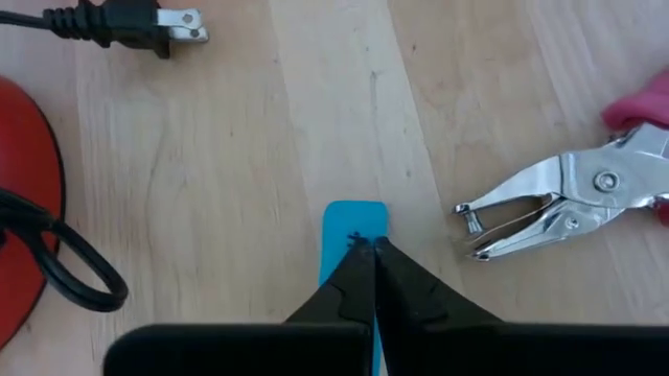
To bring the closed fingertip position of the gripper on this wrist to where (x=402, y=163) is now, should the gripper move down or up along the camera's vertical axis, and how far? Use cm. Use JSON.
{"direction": "up", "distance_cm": 2.9}

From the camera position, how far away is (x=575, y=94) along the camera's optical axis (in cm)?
10.5

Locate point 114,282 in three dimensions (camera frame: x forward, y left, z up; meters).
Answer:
(0.103, 0.069, -0.028)

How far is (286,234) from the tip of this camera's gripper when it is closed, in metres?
0.029

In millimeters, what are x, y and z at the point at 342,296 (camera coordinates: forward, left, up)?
(68, -1, -21)

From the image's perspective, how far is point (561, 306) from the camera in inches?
3.99

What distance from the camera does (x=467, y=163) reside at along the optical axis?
0.109m

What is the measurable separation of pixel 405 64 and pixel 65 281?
0.122m

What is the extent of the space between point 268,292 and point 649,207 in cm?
12.1

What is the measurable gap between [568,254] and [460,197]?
1.41 inches

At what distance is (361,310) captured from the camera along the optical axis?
0.205 feet

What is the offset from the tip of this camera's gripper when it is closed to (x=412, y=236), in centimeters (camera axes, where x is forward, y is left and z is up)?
(0.0, -1.4, 0.5)

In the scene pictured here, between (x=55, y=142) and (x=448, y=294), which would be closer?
(x=448, y=294)

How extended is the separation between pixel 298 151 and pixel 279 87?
0.025 metres

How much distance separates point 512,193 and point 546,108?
30 millimetres

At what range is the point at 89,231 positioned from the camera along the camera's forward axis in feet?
0.425

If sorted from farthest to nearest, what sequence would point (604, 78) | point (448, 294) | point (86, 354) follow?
1. point (86, 354)
2. point (604, 78)
3. point (448, 294)

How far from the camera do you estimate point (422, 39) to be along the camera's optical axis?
11.5 cm

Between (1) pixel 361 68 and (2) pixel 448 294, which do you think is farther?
(1) pixel 361 68

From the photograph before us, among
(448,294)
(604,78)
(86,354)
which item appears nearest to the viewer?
(448,294)

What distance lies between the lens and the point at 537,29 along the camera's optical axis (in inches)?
4.28

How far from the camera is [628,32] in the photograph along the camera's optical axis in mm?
104

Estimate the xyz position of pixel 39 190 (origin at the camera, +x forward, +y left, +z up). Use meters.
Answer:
(0.123, 0.110, 0.001)

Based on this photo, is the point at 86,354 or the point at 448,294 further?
the point at 86,354

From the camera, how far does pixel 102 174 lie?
0.428 ft

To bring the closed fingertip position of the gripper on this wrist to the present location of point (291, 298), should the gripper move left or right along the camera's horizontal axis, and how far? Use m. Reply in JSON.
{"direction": "left", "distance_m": 0.026}
